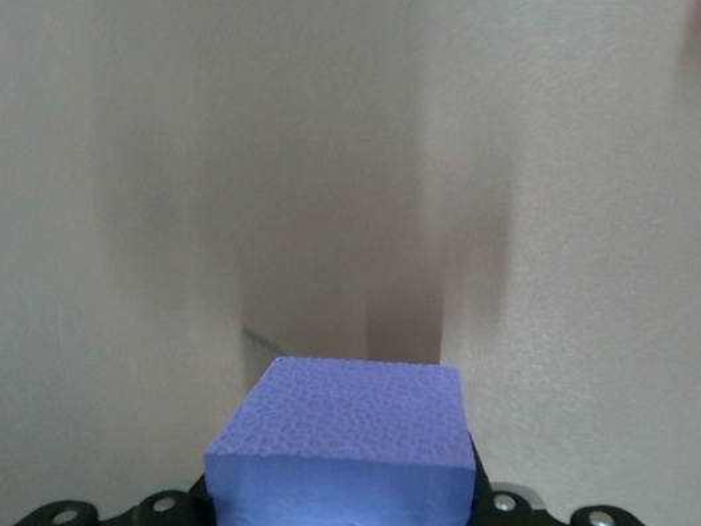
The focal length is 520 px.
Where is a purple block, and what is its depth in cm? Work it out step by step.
Position in the image: (342, 468)
Edge pixels: (206, 474), (473, 474)
Span in pixels = 473 - 206 = 267 px
Real span: about 5.9 cm
Distance = focal length * real span / span in pixels = 520 * 5.9 / 267 = 11.5 cm
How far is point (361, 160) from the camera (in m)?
0.177
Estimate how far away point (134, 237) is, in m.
0.190
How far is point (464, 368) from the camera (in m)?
0.190
